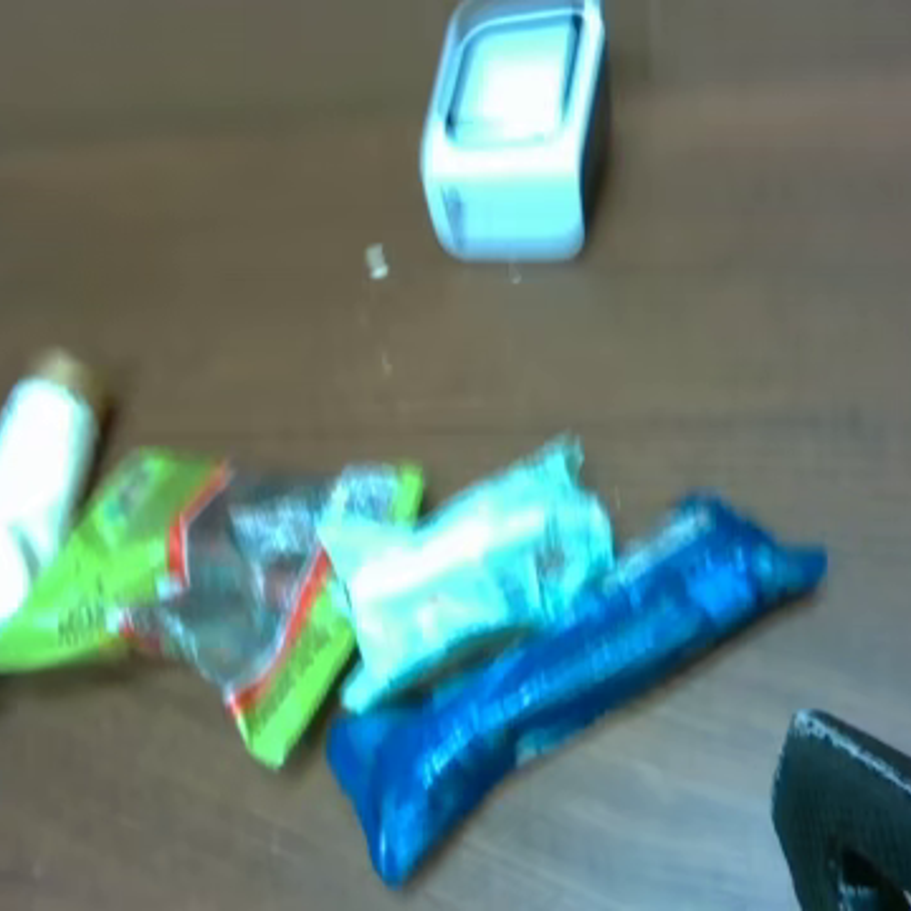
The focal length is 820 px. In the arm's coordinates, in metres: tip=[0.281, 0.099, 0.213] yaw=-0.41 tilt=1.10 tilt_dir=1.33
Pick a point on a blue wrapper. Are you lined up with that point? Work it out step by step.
Blue wrapper: at (418, 757)
Spot straight below the gripper: below the image
Offset right in the image ≈ -0.046 m
Offset up in the image ≈ 0.055 m
Image right, in the arm's axes = (cos(yaw), sin(yaw)) = (cos(-0.41), sin(-0.41)) = (0.917, -0.399)
Image up, in the arm's axes = (-sin(yaw), cos(yaw)) = (0.399, 0.917)
Move = offset right * image right + offset up * image up = -0.046 * (0.917, -0.399) + 0.055 * (0.399, 0.917) = (-0.020, 0.069) m
Target = tip + move = (0.281, 0.099) + (-0.020, 0.069) = (0.261, 0.168) m
Distance to move = sqrt((-0.020)^2 + 0.069^2) = 0.072 m
Lined up (within 0.02 m)? 0.072 >= 0.02, so no
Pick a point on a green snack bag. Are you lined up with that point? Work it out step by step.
Green snack bag: at (188, 578)
Spot straight below the gripper: below the image
Offset right in the image ≈ -0.165 m
Offset up in the image ≈ 0.155 m
Image right, in the arm's axes = (cos(yaw), sin(yaw)) = (cos(-0.41), sin(-0.41)) = (0.917, -0.399)
Image up, in the arm's axes = (-sin(yaw), cos(yaw)) = (0.399, 0.917)
Move = offset right * image right + offset up * image up = -0.165 * (0.917, -0.399) + 0.155 * (0.399, 0.917) = (-0.089, 0.208) m
Target = tip + move = (0.281, 0.099) + (-0.089, 0.208) = (0.192, 0.307) m
Distance to move = sqrt((-0.089)^2 + 0.208^2) = 0.226 m
Lined up (within 0.02 m)? 0.226 >= 0.02, so no
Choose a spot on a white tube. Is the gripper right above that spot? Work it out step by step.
White tube: at (8, 527)
Spot straight below the gripper: below the image
Offset right in the image ≈ -0.269 m
Offset up in the image ≈ 0.195 m
Image right, in the arm's axes = (cos(yaw), sin(yaw)) = (cos(-0.41), sin(-0.41)) = (0.917, -0.399)
Image up, in the arm's axes = (-sin(yaw), cos(yaw)) = (0.399, 0.917)
Move = offset right * image right + offset up * image up = -0.269 * (0.917, -0.399) + 0.195 * (0.399, 0.917) = (-0.169, 0.286) m
Target = tip + move = (0.281, 0.099) + (-0.169, 0.286) = (0.112, 0.385) m
Distance to move = sqrt((-0.169)^2 + 0.286^2) = 0.332 m
Lined up (within 0.02 m)? 0.332 >= 0.02, so no
